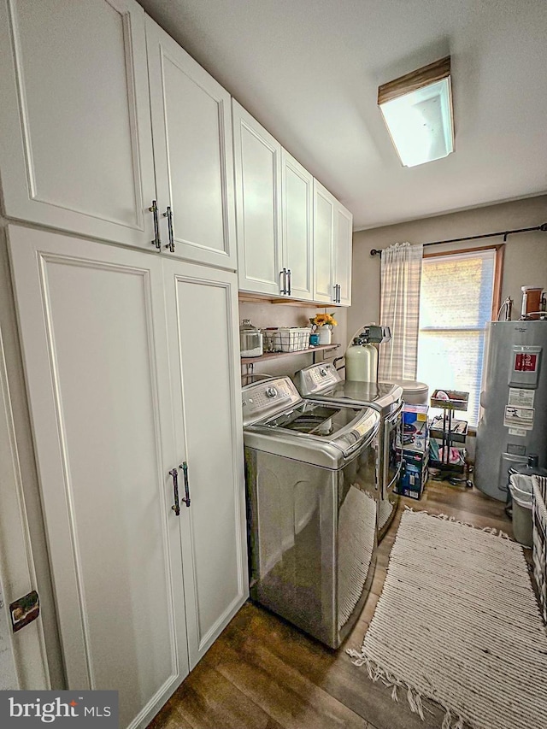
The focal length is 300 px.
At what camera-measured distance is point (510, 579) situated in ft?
5.76

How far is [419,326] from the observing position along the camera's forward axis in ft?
10.5

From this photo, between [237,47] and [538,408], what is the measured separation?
2977mm

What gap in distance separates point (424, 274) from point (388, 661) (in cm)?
314

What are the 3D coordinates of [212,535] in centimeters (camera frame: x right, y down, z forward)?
(-28, 77, 134)

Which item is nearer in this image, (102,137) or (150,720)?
(102,137)

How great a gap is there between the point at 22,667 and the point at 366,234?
387 cm

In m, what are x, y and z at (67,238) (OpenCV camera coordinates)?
(-0.55, -0.33, 0.79)

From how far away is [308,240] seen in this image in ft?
6.60

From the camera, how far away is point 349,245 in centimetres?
273

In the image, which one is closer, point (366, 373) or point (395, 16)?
point (395, 16)

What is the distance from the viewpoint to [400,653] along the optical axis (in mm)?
1379

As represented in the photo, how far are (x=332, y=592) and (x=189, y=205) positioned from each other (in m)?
1.74

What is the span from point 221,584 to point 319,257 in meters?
2.07

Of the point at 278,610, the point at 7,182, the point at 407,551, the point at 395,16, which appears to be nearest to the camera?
the point at 7,182

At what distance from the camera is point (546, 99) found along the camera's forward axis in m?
1.45

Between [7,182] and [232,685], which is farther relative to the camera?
[232,685]

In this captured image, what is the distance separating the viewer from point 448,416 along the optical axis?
2.95 m

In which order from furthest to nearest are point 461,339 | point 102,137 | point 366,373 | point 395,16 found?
1. point 461,339
2. point 366,373
3. point 395,16
4. point 102,137

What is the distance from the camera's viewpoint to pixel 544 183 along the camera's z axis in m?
2.38

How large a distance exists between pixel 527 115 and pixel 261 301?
1756 millimetres

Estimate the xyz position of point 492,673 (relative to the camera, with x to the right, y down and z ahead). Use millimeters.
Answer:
(956, 1345, 1294)

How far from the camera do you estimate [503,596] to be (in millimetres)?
1643
